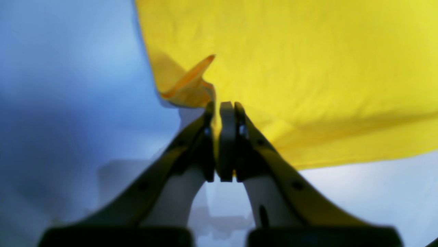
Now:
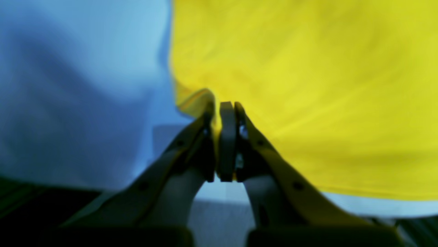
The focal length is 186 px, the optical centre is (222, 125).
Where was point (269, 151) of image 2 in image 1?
on the gripper
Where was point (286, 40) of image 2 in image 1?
hidden
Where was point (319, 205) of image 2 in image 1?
on the gripper
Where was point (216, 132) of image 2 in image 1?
moved
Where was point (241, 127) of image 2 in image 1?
on the gripper
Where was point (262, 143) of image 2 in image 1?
on the gripper
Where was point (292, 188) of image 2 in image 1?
on the gripper
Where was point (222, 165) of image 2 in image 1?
on the gripper
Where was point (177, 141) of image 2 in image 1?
on the gripper
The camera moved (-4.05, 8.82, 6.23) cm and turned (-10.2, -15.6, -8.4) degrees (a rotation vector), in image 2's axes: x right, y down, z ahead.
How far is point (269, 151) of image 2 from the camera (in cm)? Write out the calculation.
Same point in image 1: it moves with the camera, so can't triangulate
Depth by eye: about 8.0 cm
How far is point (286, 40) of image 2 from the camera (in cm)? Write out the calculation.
Same point in image 1: hidden, so can't triangulate
Depth by eye: about 14.3 cm
